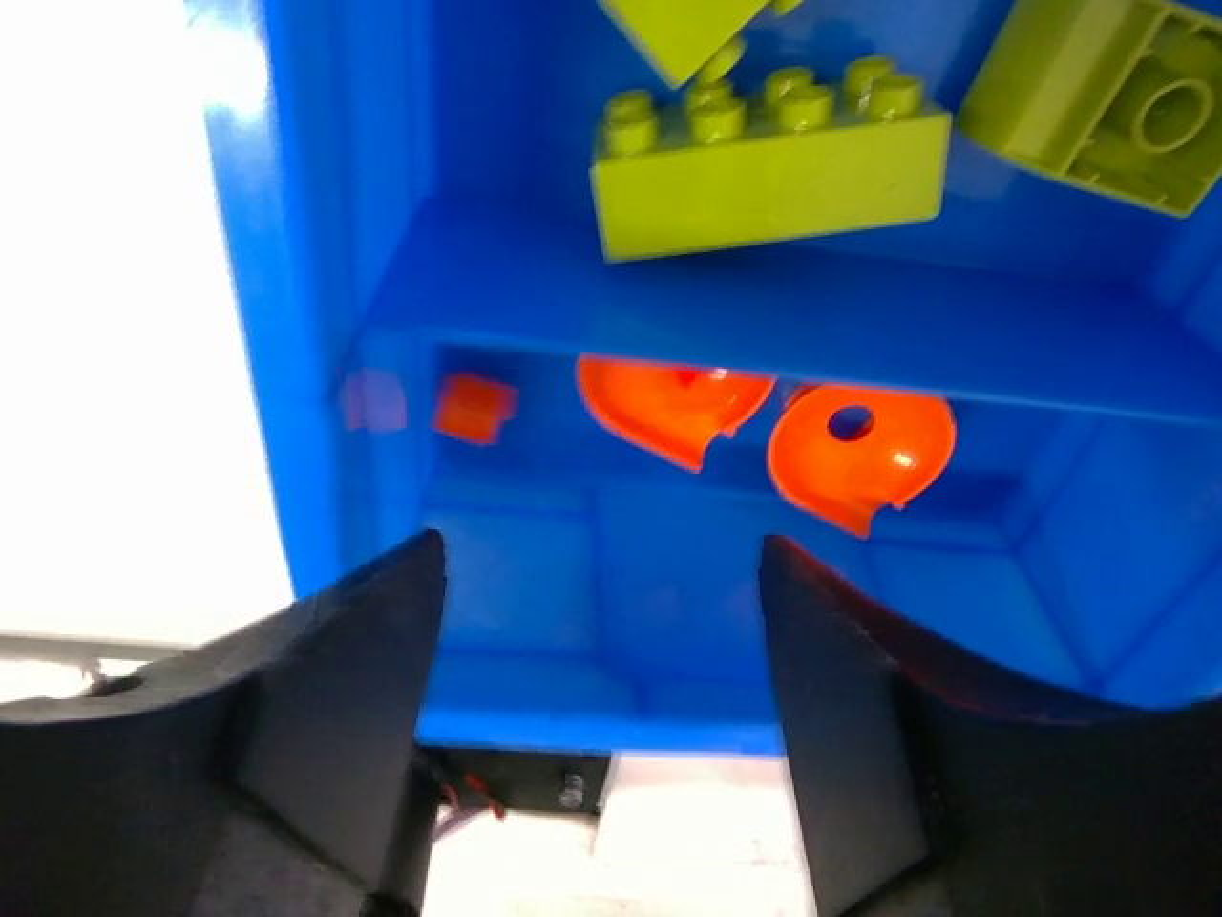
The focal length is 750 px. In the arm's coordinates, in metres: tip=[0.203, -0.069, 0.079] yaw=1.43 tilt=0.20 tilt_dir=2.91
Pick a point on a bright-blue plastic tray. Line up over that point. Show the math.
Bright-blue plastic tray: pixel (316, 287)
Going straight down, the gripper lands at: (602, 417)
Gap right in the picture ≈ -0.036 m
Gap up in the picture ≈ 0.064 m
Picture right, in the arm's axes = (cos(yaw), sin(yaw)) = (cos(1.43), sin(1.43)) = (0.140, 0.990)
Picture up, in the arm's axes = (-sin(yaw), cos(yaw)) = (-0.990, 0.140)
Move = gap right × picture right + gap up × picture up = -0.036 × (0.140, 0.990) + 0.064 × (-0.990, 0.140) = (-0.068, -0.027) m
New position = tip + move = (0.203, -0.069) + (-0.068, -0.027) = (0.135, -0.096) m
Distance to move = √((-0.068)² + (-0.027)²) = 0.073 m
Lined up to begin with (within 0.02 m)? 0.073 ≥ 0.02, so no
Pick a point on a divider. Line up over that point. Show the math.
Divider: pixel (766, 316)
Going straight down, the gripper lands at: (602, 417)
Gap right in the picture ≈ 0.033 m
Gap up in the picture ≈ 0.036 m
Picture right, in the arm's axes = (cos(yaw), sin(yaw)) = (cos(1.43), sin(1.43)) = (0.140, 0.990)
Picture up, in the arm's axes = (-sin(yaw), cos(yaw)) = (-0.990, 0.140)
Move = gap right × picture right + gap up × picture up = 0.033 × (0.140, 0.990) + 0.036 × (-0.990, 0.140) = (-0.031, 0.038) m
New position = tip + move = (0.203, -0.069) + (-0.031, 0.038) = (0.172, -0.031) m
Distance to move = √((-0.031)² + 0.038²) = 0.049 m
Lined up to begin with (within 0.02 m)? 0.049 ≥ 0.02, so no
